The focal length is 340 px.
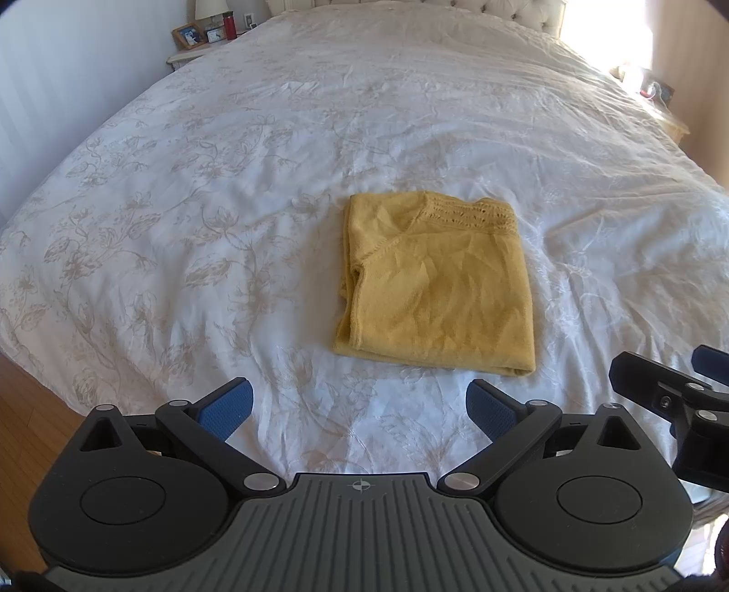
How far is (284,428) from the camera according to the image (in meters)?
0.291

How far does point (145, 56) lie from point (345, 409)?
79.29 inches

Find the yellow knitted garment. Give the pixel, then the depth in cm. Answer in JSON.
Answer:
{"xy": [437, 291], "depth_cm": 33.9}

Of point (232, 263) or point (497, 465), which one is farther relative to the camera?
point (232, 263)

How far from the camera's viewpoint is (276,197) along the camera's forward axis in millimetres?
457

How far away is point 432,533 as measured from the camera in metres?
0.047

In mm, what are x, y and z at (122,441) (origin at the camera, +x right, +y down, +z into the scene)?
(-60, 34, 64)

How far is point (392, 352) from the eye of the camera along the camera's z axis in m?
0.306

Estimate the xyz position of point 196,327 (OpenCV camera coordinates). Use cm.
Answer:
(-17.9, 2.5, 33.7)

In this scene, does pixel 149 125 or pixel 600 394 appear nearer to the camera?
pixel 600 394

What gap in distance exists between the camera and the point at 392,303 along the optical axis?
332 mm

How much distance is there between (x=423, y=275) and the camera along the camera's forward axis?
352 mm

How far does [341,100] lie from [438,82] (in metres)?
0.282

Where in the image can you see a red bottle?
[227, 25]

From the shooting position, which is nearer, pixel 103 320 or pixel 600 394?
pixel 600 394

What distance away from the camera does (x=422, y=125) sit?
56.0cm

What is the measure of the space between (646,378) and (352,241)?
315mm

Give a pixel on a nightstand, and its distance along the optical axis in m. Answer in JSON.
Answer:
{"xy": [187, 57], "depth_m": 1.304}

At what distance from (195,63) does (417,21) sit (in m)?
0.908

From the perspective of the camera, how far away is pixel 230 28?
1.268 metres
